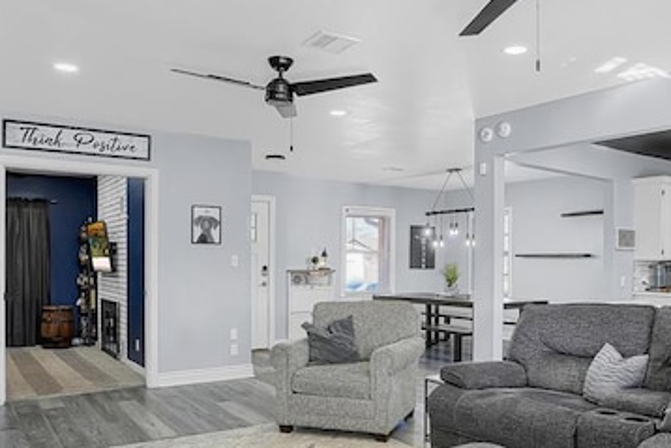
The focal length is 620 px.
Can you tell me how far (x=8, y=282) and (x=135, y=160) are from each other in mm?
4224

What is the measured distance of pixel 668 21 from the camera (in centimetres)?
325

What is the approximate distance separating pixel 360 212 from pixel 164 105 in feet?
16.0

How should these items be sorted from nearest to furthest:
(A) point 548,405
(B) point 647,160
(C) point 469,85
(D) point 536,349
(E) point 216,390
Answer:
(A) point 548,405
(D) point 536,349
(C) point 469,85
(E) point 216,390
(B) point 647,160

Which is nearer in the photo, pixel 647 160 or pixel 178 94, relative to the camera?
pixel 178 94

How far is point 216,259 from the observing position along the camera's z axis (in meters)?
6.37

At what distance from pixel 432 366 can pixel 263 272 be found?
2.98 meters

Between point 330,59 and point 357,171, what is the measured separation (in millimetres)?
4643

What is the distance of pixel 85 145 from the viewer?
5.87 metres

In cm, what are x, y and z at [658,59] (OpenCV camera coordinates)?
(205, -104, 383)

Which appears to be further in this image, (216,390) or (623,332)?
(216,390)

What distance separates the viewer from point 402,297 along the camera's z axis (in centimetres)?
813

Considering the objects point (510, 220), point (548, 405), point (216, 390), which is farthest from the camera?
point (510, 220)

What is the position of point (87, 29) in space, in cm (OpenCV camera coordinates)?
(-135, -106, 367)

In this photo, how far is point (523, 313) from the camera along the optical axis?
12.3ft

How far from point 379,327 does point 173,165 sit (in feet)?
9.31

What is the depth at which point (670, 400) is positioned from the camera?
259cm

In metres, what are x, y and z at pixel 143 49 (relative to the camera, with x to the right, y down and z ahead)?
(-1.15, -1.04, 3.99)

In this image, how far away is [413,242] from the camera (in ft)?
33.9

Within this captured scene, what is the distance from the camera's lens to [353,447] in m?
3.88

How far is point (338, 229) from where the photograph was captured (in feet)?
31.1

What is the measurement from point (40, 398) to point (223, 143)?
292 cm

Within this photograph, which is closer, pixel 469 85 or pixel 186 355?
pixel 469 85
